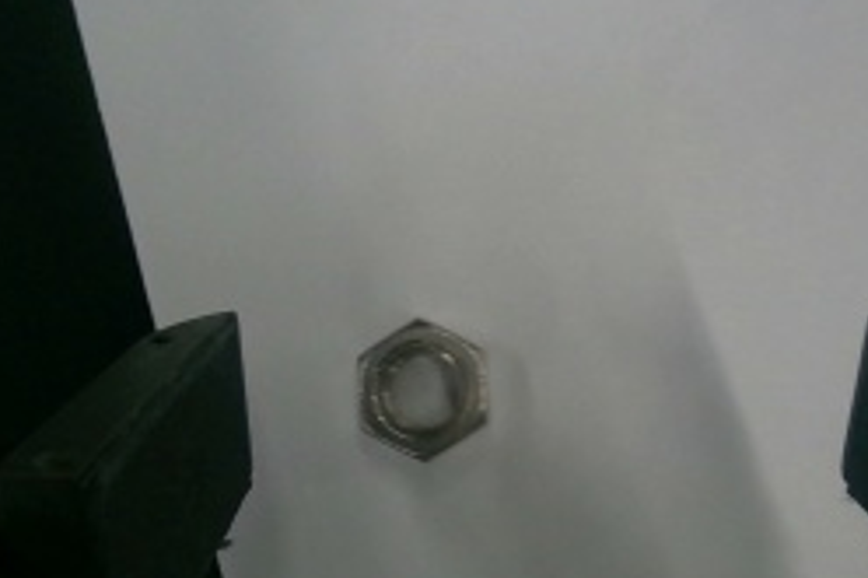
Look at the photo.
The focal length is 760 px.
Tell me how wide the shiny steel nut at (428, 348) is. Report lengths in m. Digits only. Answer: 0.020
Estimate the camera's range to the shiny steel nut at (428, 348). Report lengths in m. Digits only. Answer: 0.123
